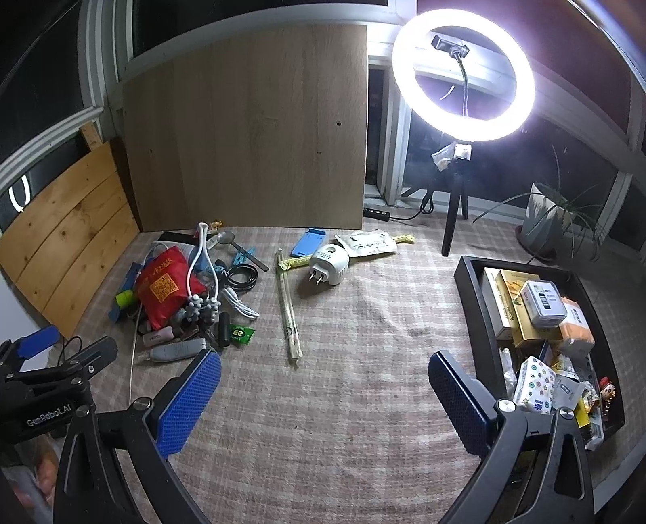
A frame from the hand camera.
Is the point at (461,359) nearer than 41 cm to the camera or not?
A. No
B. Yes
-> B
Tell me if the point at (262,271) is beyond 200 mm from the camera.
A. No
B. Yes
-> B
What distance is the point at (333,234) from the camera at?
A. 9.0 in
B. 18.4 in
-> B
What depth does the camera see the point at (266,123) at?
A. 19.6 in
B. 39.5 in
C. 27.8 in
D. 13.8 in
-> D
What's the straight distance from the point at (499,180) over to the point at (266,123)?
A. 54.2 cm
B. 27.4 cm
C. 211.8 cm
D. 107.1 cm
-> A
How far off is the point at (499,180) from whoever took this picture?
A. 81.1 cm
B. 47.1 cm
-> B
